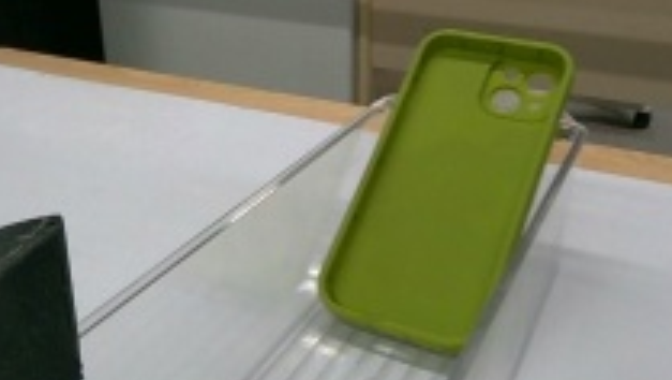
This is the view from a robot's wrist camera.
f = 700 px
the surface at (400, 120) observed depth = 34 cm
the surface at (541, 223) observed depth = 24 cm
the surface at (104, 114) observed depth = 54 cm
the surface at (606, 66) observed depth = 142 cm
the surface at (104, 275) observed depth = 34 cm
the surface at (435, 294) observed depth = 29 cm
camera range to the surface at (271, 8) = 168 cm
